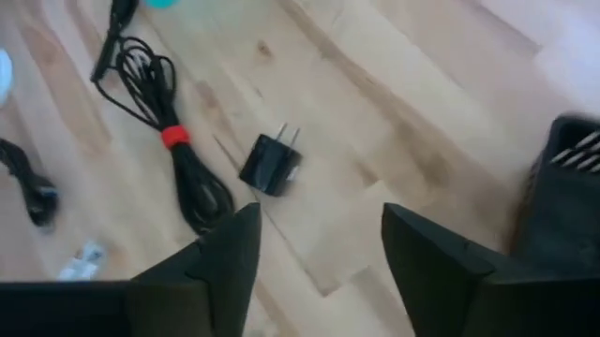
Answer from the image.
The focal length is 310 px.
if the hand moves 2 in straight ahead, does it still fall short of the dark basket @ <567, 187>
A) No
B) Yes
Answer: B
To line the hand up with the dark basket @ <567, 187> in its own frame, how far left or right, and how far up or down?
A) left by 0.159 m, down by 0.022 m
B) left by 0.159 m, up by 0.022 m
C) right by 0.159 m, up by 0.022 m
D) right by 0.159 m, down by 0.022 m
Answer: D
